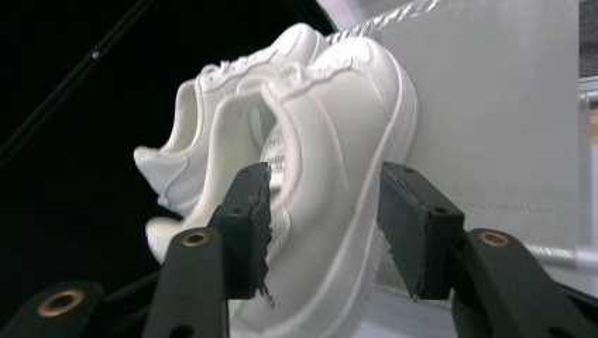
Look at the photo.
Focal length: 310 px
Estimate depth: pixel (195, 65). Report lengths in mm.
1277 millimeters.
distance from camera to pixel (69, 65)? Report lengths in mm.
1000 millimeters.
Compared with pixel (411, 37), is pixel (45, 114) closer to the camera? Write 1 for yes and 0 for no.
0
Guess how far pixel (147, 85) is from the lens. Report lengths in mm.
1176 millimeters.
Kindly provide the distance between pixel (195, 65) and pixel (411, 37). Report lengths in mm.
1133 millimeters.
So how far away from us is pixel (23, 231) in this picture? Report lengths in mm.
1009 millimeters.
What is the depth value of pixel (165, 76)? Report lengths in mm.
1208 millimeters.
